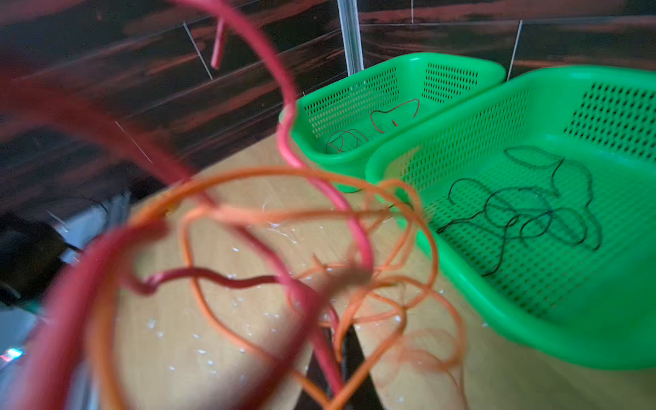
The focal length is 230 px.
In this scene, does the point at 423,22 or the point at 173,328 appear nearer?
the point at 173,328

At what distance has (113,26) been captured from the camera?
0.454 metres

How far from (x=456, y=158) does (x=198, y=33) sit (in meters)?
0.608

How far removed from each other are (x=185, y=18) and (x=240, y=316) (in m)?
0.592

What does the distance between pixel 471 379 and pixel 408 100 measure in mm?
516

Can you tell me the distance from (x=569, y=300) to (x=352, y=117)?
0.472m

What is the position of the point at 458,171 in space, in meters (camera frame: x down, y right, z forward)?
(-0.045, 0.192, 0.358)

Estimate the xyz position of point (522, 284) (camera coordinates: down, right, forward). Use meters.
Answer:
(0.081, 0.195, 0.239)

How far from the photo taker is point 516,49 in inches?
15.36

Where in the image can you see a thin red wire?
(405, 104)

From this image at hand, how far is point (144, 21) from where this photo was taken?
1.549 ft

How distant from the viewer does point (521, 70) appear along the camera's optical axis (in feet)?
1.310

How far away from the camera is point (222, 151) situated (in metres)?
0.672

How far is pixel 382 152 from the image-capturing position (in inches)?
11.73

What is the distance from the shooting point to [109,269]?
0.239ft

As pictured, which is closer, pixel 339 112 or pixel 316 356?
pixel 316 356

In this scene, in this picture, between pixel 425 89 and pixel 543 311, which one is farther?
pixel 425 89

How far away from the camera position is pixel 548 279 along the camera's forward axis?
0.237 metres
